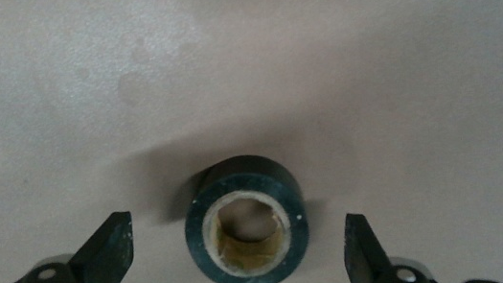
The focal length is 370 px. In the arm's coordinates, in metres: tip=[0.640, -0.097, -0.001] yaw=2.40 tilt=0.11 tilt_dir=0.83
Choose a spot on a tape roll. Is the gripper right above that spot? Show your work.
Tape roll: at (246, 223)
Where the gripper would land: (238, 238)
Gap right in the picture: about 0.004 m
Gap up in the picture: about 0.006 m
Picture right, in the arm's axes = (cos(yaw), sin(yaw)) = (cos(2.40), sin(2.40)) = (-0.737, 0.675)
Picture up, in the arm's axes = (-sin(yaw), cos(yaw)) = (-0.675, -0.737)
Move = gap right * picture right + gap up * picture up = 0.004 * (-0.737, 0.675) + 0.006 * (-0.675, -0.737) = (-0.007, -0.002) m
New position = tip + move = (0.640, -0.097) + (-0.007, -0.002) = (0.633, -0.099) m
Distance to move = sqrt((-0.007)^2 + (-0.002)^2) = 0.007 m
Lined up (within 0.02 m)? 0.007 < 0.02, so yes
